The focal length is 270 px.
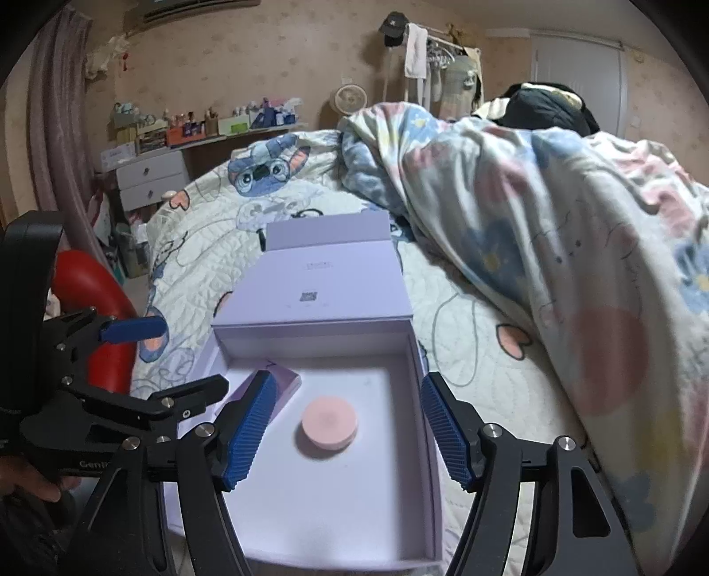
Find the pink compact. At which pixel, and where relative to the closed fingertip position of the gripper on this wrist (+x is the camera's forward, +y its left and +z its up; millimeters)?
[330, 425], offset (91, 17, -70)

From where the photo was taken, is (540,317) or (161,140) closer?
(540,317)

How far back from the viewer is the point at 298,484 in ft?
0.646

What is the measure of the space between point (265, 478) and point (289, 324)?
0.155 metres

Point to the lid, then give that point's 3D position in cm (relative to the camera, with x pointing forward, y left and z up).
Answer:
(328, 283), at (33.2, 2.5, 2.3)

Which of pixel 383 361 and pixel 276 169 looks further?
pixel 276 169

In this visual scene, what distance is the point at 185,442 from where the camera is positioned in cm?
6.4

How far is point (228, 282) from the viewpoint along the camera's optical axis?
411mm

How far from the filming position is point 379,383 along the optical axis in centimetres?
27.3

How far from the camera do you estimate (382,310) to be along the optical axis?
0.905 ft

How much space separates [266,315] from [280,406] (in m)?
0.098

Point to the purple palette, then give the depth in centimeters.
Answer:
(284, 381), 26.6 centimeters

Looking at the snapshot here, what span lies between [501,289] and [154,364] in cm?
48.0

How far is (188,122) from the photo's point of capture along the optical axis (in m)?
1.192

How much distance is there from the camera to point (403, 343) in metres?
0.285

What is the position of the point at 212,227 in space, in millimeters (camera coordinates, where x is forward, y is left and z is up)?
(516, 290, 159)

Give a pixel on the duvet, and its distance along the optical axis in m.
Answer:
(554, 230), 0.264 m

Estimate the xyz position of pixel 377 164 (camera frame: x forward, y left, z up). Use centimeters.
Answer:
(60.6, -6.9, 33.8)

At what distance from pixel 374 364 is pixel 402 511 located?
0.158m

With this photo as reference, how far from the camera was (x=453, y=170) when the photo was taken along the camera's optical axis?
0.411 meters
